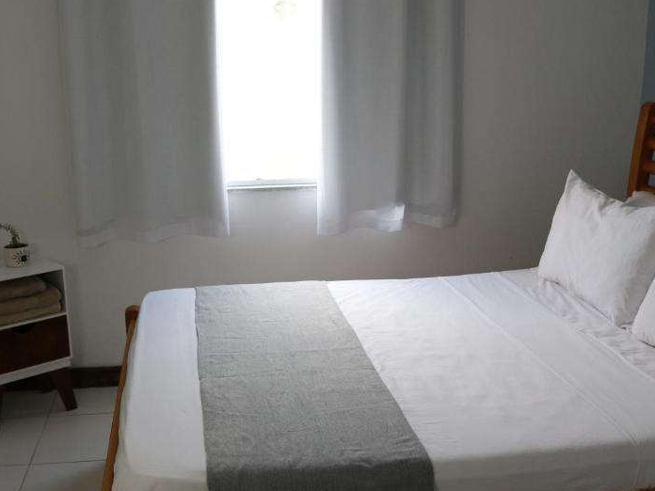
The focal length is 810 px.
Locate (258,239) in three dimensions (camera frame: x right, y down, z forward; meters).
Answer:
(-0.32, -0.03, 3.68)

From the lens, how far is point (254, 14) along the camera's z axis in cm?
347

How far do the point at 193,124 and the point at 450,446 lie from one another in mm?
1965

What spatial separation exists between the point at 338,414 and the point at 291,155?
1.77m

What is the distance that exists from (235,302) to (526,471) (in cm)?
132

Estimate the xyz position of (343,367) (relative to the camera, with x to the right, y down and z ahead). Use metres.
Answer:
(0.05, 0.36, 2.43)

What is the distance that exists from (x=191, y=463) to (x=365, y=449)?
42 centimetres

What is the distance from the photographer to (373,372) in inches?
94.5

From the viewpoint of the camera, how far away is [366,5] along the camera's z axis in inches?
135

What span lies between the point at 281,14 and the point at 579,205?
4.79 feet

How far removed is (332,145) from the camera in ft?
11.6

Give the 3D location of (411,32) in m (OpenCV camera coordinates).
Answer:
(0.36, -0.92, 3.55)

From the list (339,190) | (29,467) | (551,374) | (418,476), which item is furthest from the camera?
(339,190)

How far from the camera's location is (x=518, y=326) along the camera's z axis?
2.76m

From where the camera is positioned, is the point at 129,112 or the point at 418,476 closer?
the point at 418,476

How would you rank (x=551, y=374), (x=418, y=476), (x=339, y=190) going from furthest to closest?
(x=339, y=190) > (x=551, y=374) > (x=418, y=476)

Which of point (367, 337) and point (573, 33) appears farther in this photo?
point (573, 33)

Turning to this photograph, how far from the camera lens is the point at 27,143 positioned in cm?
340

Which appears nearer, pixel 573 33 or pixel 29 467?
pixel 29 467

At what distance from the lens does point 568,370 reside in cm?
242

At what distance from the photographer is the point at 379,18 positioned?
3472 millimetres

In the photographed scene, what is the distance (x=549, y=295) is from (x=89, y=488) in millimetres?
1803

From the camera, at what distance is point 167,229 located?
3.52 meters
